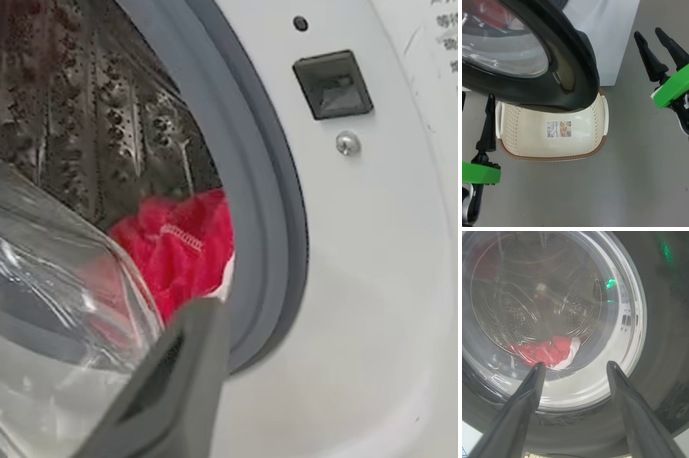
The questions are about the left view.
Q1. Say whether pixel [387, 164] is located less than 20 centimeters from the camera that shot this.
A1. nope

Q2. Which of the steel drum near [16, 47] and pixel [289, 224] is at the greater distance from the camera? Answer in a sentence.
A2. Measured from the camera, the farther of the steel drum near [16, 47] and pixel [289, 224] is the steel drum near [16, 47].

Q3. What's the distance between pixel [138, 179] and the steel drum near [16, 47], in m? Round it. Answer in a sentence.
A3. A string stretched from pixel [138, 179] to the steel drum near [16, 47] would measure 0.16 meters.

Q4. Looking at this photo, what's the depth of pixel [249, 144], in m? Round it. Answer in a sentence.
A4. The estimated depth of pixel [249, 144] from the camera is 0.29 meters.

